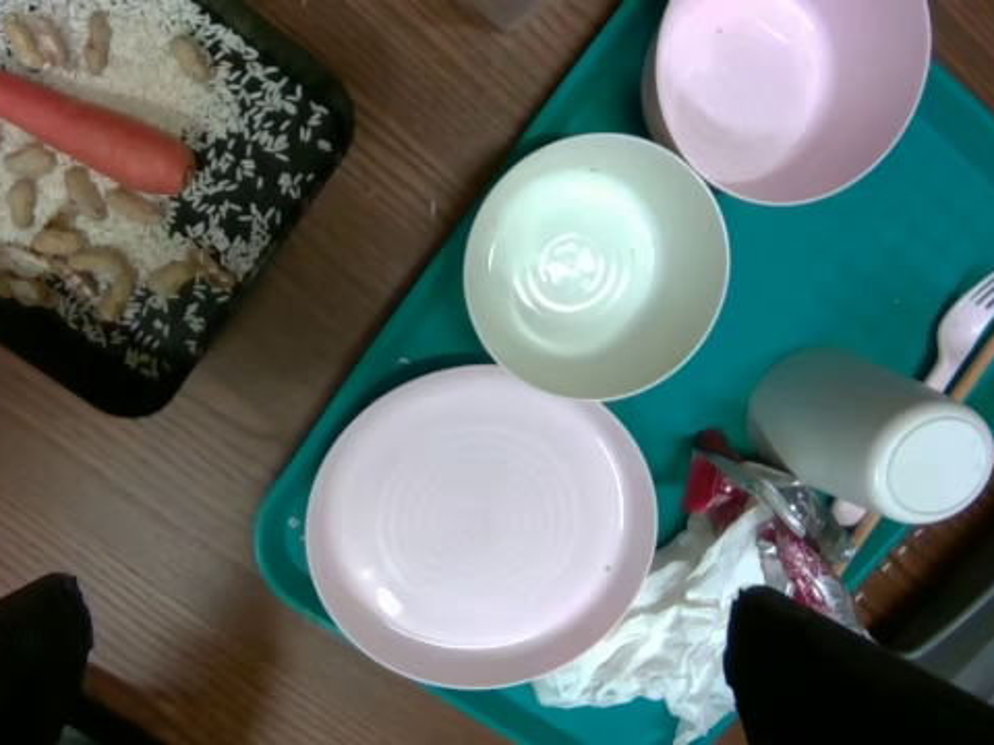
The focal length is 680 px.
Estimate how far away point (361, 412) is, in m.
0.358
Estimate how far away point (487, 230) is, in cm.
31.4
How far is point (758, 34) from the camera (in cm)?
32.2
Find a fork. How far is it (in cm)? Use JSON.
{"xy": [982, 311], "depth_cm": 35.4}
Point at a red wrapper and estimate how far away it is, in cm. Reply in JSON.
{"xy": [781, 528], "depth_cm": 32.9}
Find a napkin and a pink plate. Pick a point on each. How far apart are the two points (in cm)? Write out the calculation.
Napkin: at (657, 632), depth ≈ 36.8 cm
Pink plate: at (481, 522), depth ≈ 37.3 cm
Gap across the image ≈ 11.3 cm
Depth gap = 37.3 - 36.8 = 0.5 cm
Straight-line distance = √(gap across the image² + depth gap²) = √(11.3² + 0.5²) = 11.3 cm
